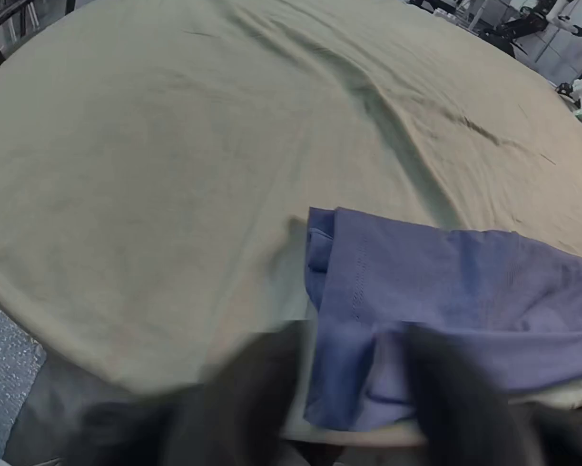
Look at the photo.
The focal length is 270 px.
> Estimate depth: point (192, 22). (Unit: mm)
The depth is 321mm.
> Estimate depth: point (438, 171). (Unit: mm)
The depth is 223mm.
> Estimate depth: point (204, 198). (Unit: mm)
The depth is 182mm.
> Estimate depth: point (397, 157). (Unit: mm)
The depth is 224mm.
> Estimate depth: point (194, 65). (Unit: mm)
The depth is 260mm.
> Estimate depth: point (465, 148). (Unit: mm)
The depth is 251mm.
